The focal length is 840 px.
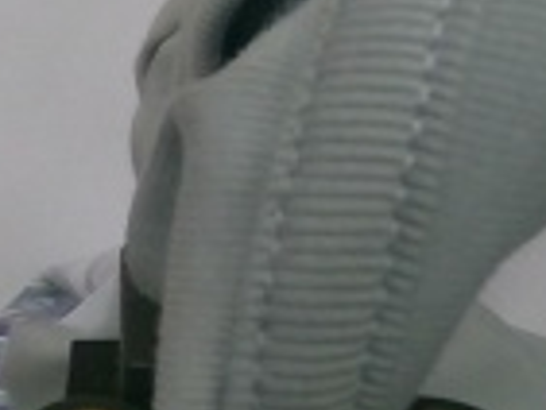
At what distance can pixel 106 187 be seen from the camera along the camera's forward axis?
31.0 cm

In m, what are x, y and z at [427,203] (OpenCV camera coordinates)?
(0.011, 0.000, 0.066)

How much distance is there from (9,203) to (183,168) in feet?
0.813

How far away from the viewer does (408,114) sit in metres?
0.064

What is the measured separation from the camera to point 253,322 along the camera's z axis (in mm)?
68

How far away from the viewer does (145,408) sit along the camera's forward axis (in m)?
0.085

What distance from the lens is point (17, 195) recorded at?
30.4 centimetres

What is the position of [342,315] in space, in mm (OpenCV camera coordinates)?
(5, 9, 68)

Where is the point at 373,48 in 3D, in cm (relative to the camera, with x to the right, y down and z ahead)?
(0.7, -1.1, 6.4)

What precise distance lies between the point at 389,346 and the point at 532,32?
2.6 cm

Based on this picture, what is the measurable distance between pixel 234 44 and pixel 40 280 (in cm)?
23.5

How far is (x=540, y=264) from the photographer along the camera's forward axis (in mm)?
316

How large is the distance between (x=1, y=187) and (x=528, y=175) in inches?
10.46

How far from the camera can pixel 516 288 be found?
31.1 cm

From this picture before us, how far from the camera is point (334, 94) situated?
0.214 ft

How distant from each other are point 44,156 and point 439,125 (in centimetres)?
26.7

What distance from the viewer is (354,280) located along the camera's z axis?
0.220 ft

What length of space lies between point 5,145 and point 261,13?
259mm
